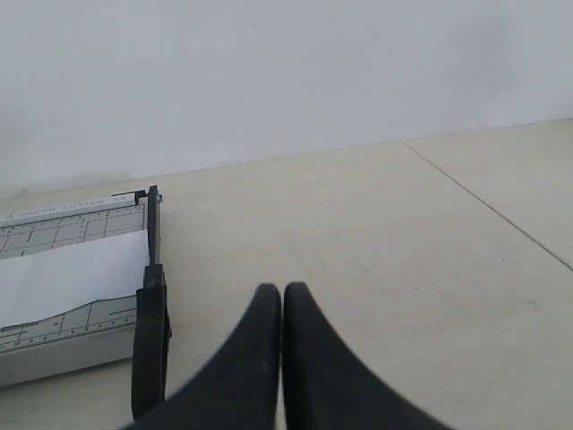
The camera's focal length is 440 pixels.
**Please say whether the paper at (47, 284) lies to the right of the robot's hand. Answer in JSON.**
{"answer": false}

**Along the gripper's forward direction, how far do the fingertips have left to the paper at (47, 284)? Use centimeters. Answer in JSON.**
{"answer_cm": 25.9}

